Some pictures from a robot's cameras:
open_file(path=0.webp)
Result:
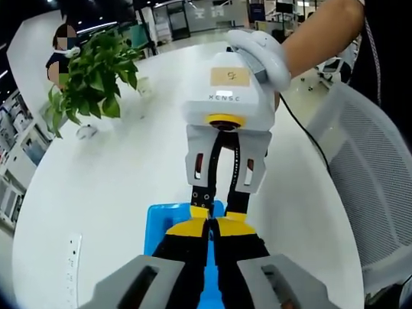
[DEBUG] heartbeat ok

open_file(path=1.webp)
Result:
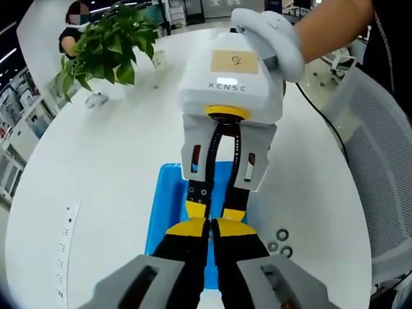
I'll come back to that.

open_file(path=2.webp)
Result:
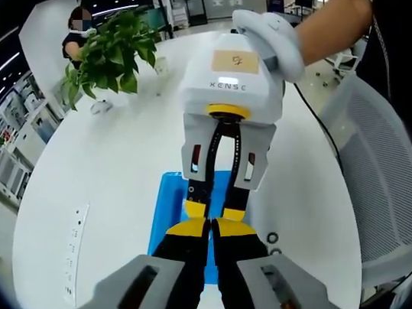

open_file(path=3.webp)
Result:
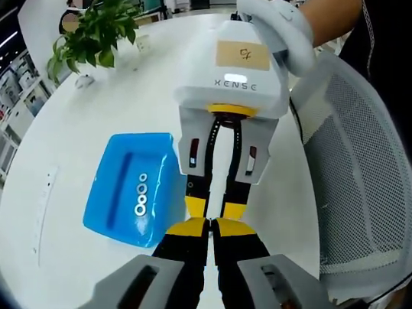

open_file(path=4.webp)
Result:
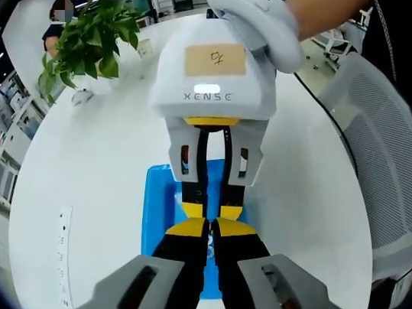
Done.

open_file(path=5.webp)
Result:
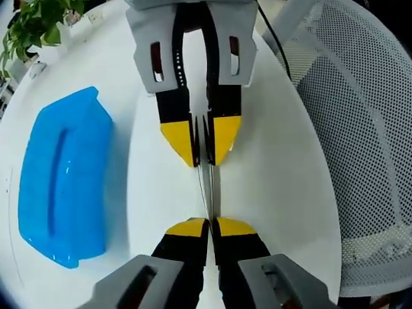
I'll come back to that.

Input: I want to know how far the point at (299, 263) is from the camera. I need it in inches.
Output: Roughly 4.1 inches.
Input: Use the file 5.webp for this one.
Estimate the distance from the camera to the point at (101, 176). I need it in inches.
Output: About 5.5 inches from the camera.
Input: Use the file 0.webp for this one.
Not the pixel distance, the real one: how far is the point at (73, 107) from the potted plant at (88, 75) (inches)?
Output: 4.2 inches
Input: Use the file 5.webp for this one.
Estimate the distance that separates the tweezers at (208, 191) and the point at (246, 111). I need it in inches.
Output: Approximately 3.7 inches.
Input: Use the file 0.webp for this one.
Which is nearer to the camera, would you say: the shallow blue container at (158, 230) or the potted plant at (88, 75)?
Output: The shallow blue container is in front.
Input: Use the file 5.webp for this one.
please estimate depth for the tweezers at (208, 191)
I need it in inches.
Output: I'd say 5.4 inches.
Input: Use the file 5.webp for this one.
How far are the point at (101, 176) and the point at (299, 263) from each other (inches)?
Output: About 8.2 inches.
